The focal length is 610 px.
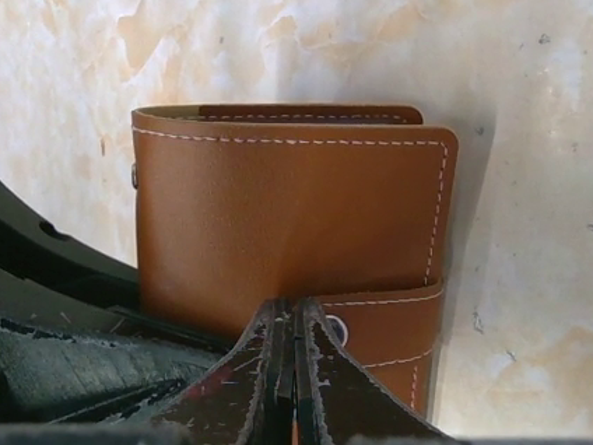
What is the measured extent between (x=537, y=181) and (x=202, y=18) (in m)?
0.15

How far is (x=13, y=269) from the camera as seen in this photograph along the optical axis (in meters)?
0.17

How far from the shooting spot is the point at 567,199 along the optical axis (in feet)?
0.45

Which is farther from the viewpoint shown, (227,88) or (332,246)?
(227,88)

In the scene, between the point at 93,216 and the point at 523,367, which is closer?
the point at 523,367

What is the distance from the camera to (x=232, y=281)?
0.495ft

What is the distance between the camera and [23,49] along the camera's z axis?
401 mm

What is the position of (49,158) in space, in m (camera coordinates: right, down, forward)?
(-0.157, -0.040, 0.387)

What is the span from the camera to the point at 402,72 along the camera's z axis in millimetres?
167

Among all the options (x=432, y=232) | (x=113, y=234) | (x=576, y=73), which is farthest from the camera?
(x=113, y=234)

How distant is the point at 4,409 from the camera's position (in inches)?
6.16

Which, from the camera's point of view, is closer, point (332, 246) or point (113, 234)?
point (332, 246)

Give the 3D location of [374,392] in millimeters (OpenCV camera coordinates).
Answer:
(11, 25, 88)

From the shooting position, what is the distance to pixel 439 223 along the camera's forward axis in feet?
0.50

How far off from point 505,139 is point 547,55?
0.02 metres

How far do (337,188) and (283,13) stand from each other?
8.6 cm

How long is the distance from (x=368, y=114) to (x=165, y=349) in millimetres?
84

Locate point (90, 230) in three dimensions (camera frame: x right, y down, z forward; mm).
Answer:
(-119, 5, 352)

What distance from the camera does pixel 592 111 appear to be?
129 mm

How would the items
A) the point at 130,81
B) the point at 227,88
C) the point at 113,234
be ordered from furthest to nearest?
the point at 113,234
the point at 130,81
the point at 227,88

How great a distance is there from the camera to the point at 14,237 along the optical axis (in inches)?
6.87

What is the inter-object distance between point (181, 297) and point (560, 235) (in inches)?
3.70

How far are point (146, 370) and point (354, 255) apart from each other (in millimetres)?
60
